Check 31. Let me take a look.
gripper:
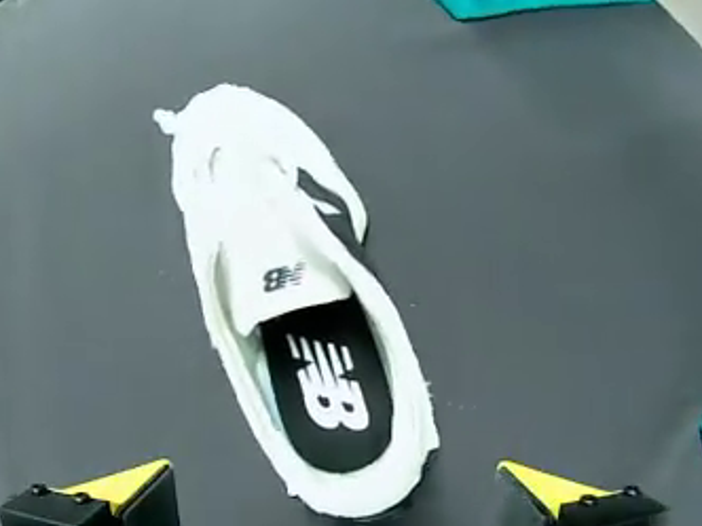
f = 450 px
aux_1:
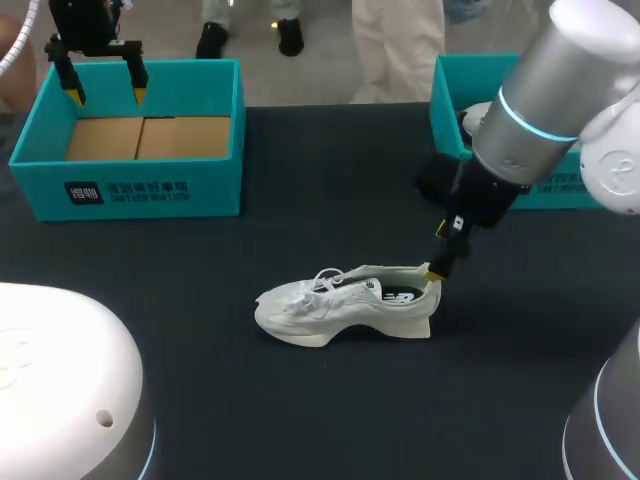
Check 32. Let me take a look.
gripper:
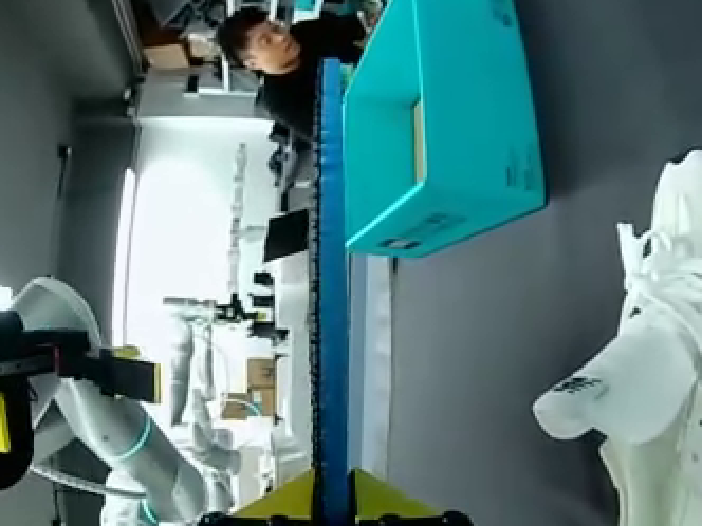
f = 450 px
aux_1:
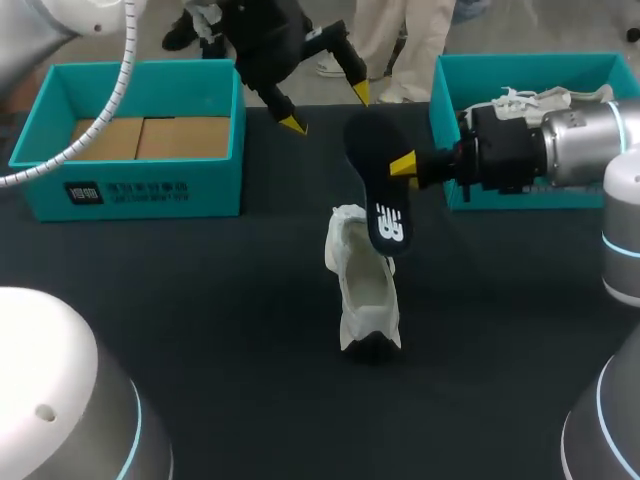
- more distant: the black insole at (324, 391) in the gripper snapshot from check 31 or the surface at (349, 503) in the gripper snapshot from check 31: The black insole at (324, 391) in the gripper snapshot from check 31
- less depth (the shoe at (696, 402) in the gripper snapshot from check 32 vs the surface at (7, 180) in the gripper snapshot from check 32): The shoe at (696, 402) in the gripper snapshot from check 32
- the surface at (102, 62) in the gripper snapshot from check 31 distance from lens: 401mm
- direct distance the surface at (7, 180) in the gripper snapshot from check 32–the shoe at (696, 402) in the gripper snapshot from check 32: 4447mm
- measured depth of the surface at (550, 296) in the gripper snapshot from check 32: 414mm
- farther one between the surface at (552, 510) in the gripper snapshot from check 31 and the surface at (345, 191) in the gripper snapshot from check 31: The surface at (345, 191) in the gripper snapshot from check 31
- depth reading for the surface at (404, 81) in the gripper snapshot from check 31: 349mm
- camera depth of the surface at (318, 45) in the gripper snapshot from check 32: 1488mm
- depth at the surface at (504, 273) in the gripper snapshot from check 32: 505mm
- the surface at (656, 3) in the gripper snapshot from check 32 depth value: 256mm
